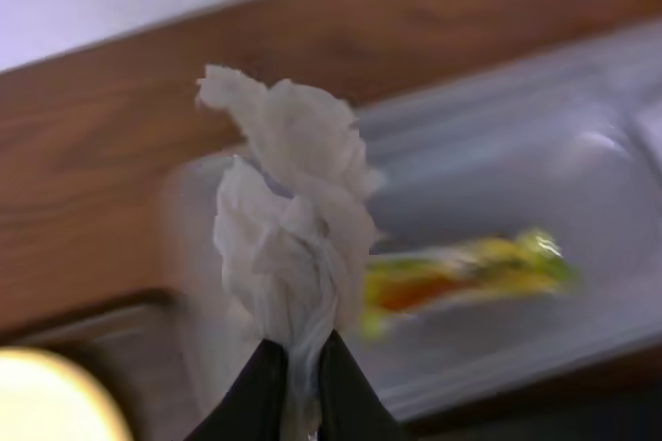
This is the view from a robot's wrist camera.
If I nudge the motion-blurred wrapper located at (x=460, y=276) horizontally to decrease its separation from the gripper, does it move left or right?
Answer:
Left.
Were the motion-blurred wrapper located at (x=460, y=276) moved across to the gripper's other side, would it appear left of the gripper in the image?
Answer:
Yes.
